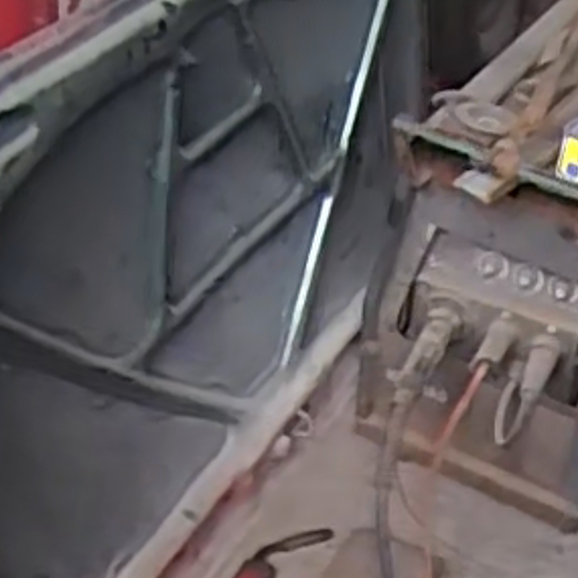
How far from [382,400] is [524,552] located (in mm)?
314

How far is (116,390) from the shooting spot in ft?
4.82

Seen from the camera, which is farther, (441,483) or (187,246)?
(441,483)

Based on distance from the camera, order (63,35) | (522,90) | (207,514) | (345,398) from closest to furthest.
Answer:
(63,35)
(522,90)
(207,514)
(345,398)

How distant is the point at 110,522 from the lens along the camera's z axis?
4.914ft

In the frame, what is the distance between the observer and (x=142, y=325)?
1.49 meters

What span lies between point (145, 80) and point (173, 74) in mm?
51

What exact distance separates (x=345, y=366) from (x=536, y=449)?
0.42m

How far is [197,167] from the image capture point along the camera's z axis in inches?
58.65

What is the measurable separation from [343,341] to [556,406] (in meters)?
0.51

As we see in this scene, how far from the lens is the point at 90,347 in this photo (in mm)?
1401

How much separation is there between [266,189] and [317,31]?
24.3cm

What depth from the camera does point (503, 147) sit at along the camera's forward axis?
1.29 meters

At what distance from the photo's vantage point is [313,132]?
1.72m

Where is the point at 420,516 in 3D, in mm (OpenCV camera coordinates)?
(209, 358, 1826)

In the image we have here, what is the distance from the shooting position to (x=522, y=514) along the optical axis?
176.2 centimetres

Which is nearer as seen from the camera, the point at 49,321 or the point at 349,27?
the point at 49,321

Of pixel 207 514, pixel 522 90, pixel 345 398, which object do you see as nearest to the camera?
pixel 522 90

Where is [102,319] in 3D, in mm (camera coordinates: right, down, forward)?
(-226, 36, 1407)

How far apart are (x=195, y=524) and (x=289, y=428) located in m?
0.24

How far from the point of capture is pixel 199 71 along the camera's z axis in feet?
4.61

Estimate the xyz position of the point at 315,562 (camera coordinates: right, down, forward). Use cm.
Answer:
(4.0, 40.5, 172.8)

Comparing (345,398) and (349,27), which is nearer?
(349,27)
